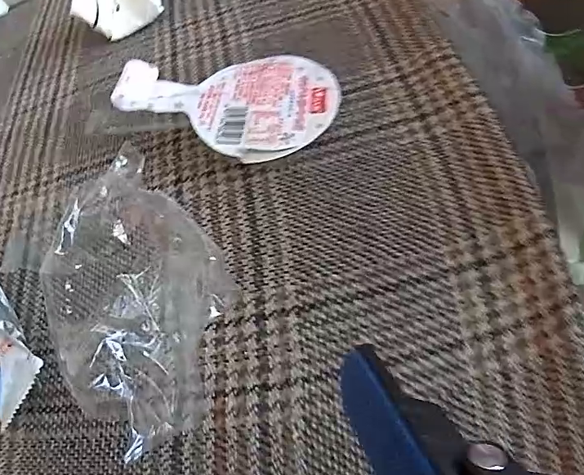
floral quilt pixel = No floral quilt in this image
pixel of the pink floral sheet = Not visible
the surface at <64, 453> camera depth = 17.7 cm
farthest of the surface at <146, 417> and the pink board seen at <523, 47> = Not in the image
